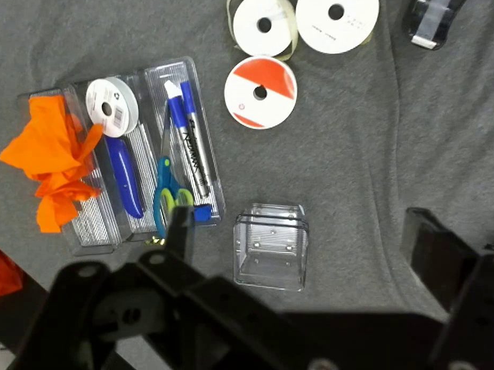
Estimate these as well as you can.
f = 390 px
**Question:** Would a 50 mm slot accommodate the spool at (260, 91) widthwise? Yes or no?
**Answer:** No

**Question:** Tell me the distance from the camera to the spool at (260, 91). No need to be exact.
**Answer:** 550 mm

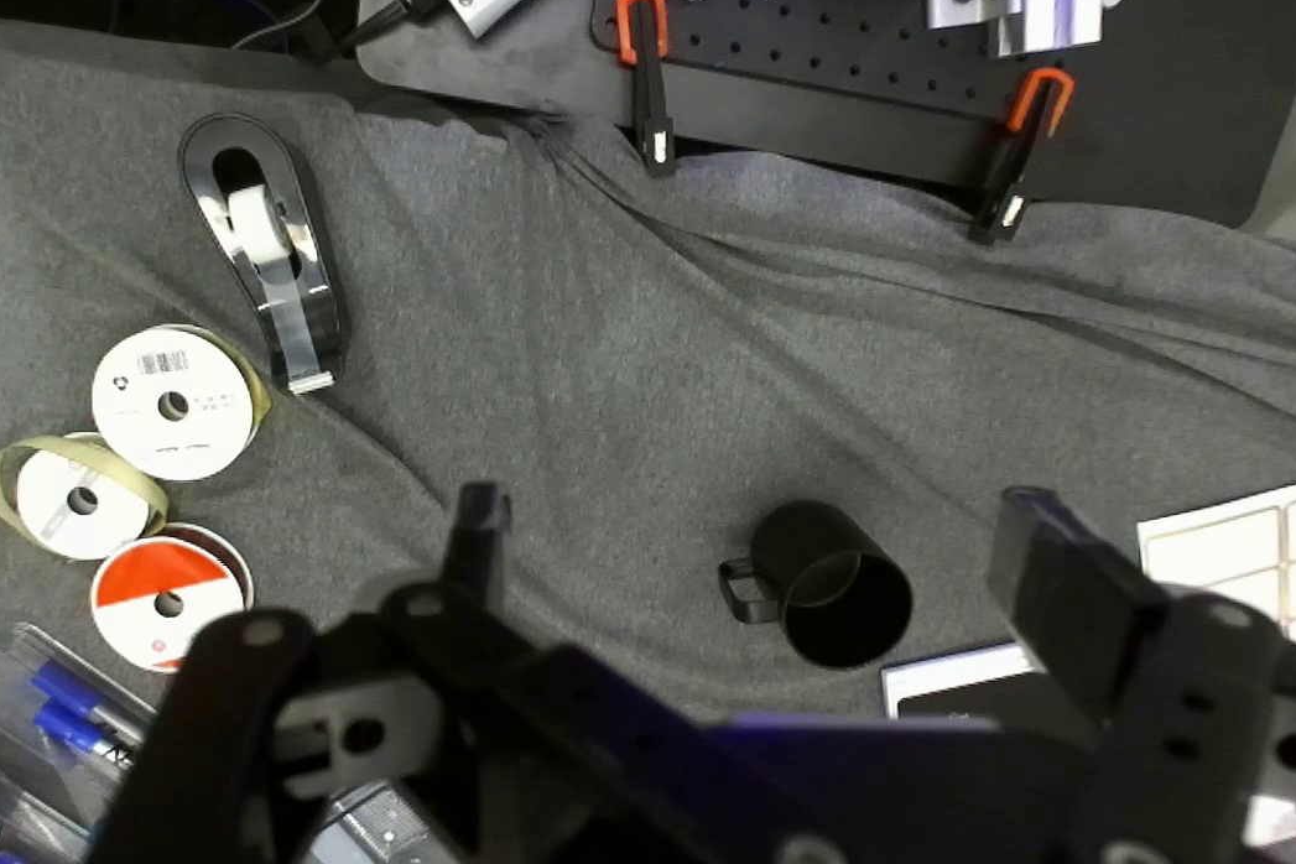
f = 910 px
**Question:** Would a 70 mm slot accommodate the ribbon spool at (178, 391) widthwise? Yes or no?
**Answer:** No

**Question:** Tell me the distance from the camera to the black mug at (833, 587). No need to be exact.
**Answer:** 629 mm

